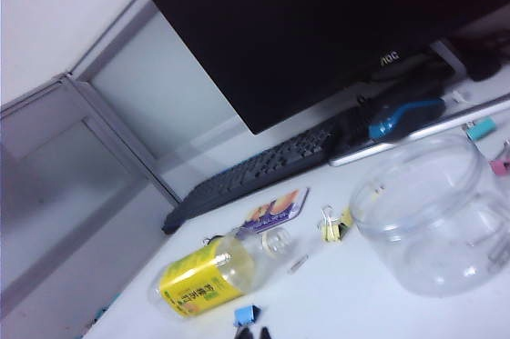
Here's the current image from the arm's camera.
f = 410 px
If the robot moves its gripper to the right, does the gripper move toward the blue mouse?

Yes.

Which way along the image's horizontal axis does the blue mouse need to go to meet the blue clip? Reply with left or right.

Left.

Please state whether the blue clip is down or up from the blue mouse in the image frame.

Down.

